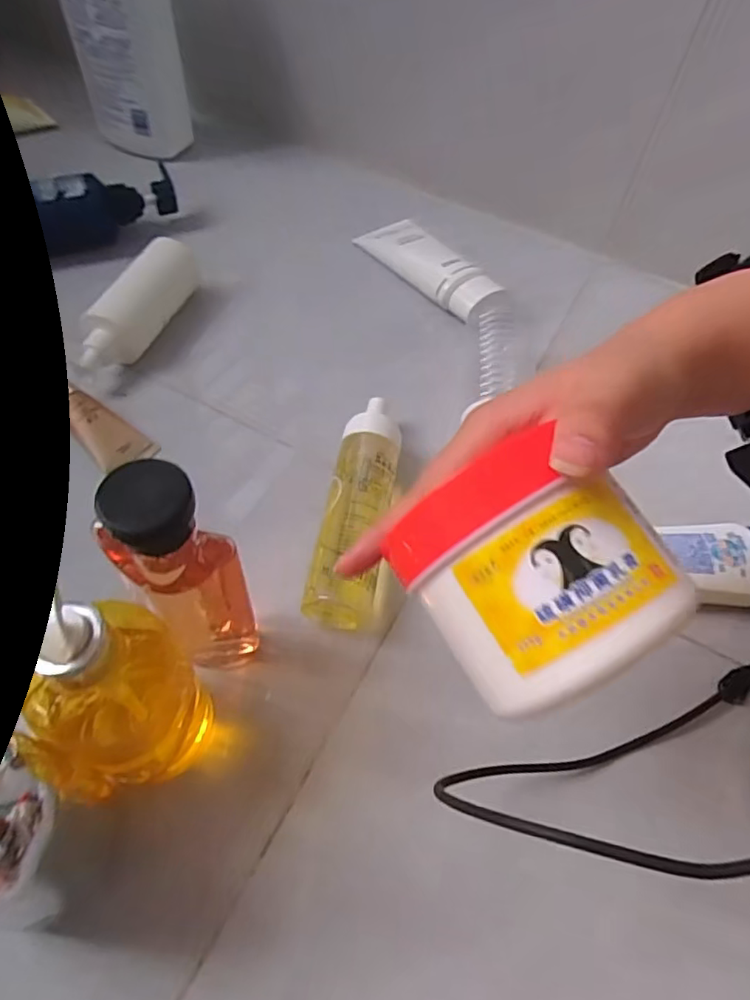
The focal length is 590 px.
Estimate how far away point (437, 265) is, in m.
0.580
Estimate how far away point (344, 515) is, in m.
0.395
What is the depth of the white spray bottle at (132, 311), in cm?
51.4
